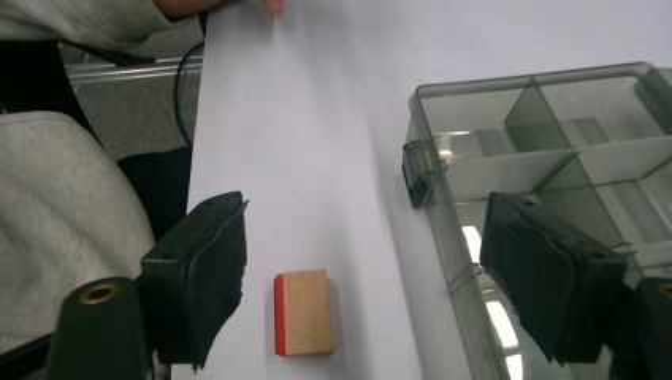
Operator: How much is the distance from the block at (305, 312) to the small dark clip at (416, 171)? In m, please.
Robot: Approximately 0.084 m
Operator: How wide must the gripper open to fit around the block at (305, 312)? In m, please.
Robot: Approximately 0.025 m
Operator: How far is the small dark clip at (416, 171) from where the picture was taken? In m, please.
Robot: Approximately 0.168 m
